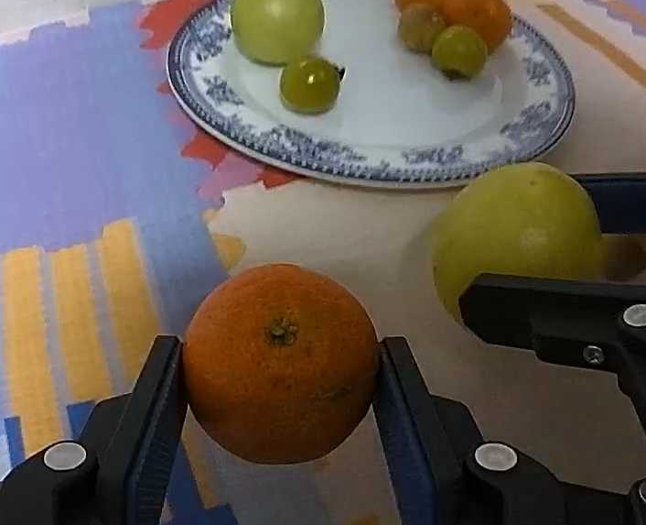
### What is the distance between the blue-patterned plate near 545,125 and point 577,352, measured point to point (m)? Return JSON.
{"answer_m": 0.169}

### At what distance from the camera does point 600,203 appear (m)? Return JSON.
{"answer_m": 0.153}

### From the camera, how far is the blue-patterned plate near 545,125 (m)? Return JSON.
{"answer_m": 0.247}

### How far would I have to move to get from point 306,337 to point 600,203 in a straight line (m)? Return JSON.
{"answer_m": 0.103}

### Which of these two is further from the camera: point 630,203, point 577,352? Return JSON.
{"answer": "point 630,203"}

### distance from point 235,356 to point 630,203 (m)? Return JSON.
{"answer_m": 0.120}

